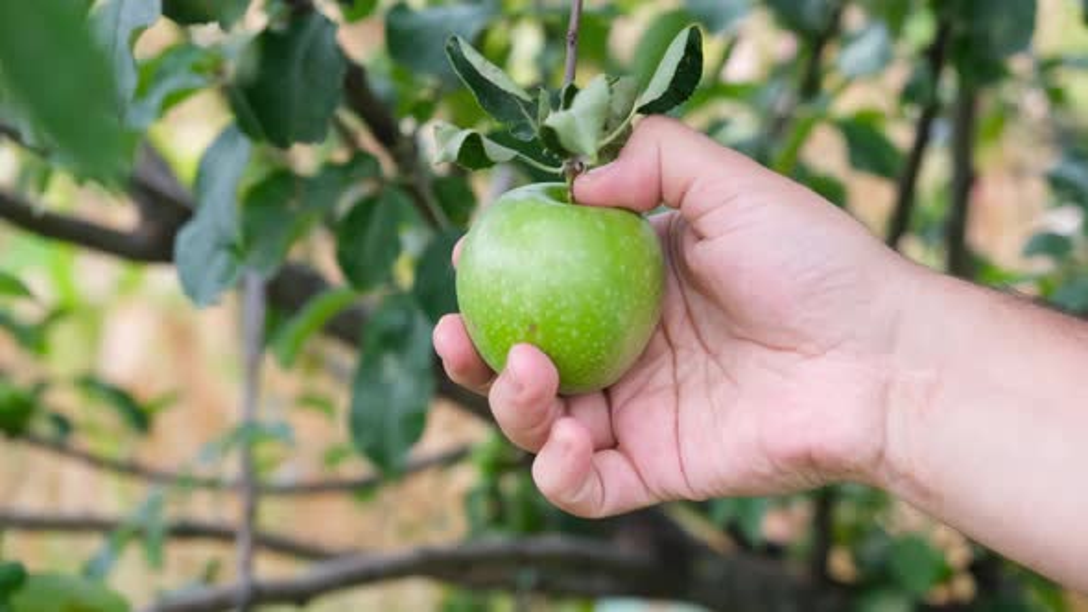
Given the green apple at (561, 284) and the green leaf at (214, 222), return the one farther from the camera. green leaf
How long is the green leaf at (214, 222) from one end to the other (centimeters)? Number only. 7.2
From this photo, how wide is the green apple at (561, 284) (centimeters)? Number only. 6.9
